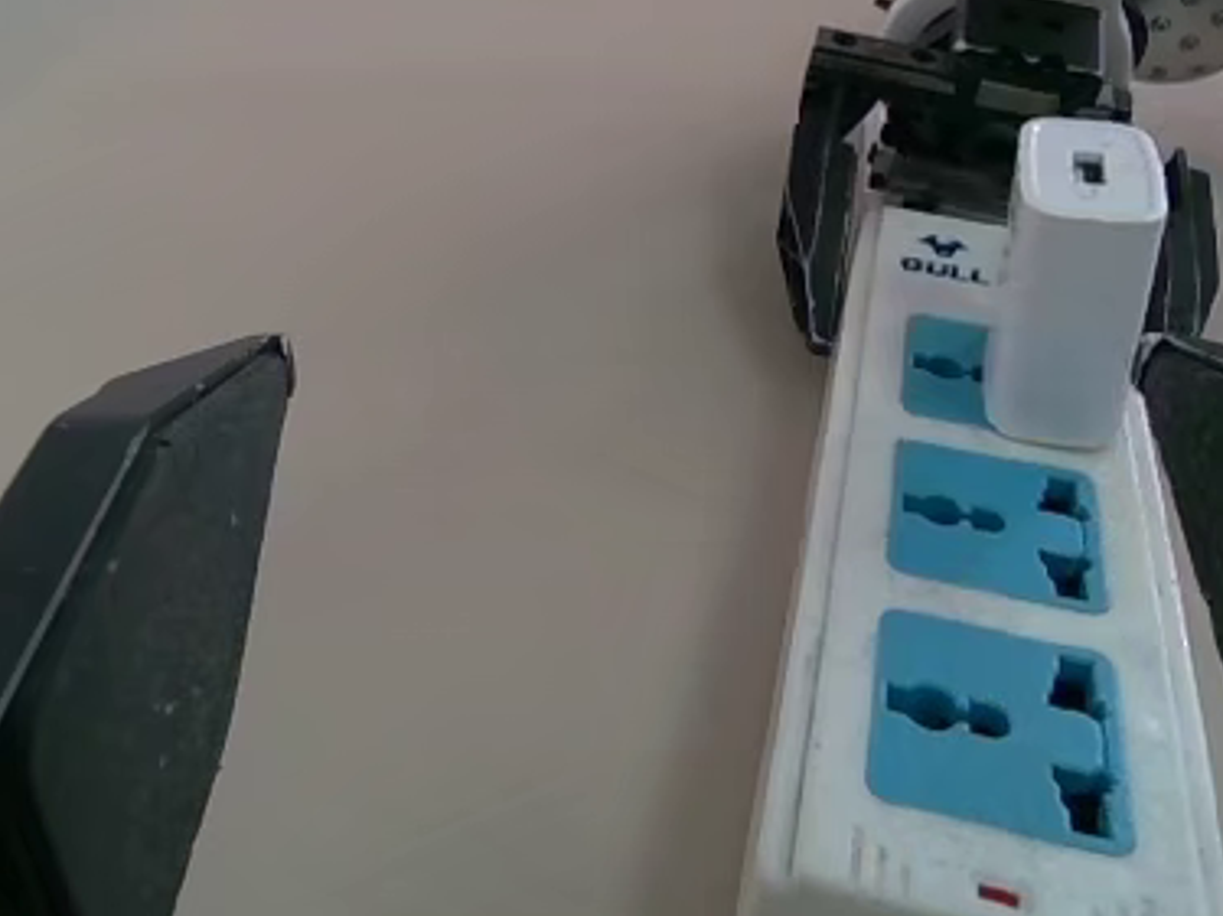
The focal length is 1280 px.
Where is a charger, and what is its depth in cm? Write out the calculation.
Pixel: (1074, 281)
Opposite edges: (1052, 446), (1100, 123)
Span in pixels = √((1100 − 1052)² + (446 − 123)²) = 327 px
Physical span ≈ 5.7 cm
Depth = focal length × physical span / span in pixels = 1280 × 5.7 / 327 = 22.3 cm
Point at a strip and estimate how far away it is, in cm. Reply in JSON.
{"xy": [996, 735], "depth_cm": 17.6}
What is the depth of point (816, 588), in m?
0.192
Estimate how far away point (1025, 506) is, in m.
0.207
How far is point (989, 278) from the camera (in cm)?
26.1
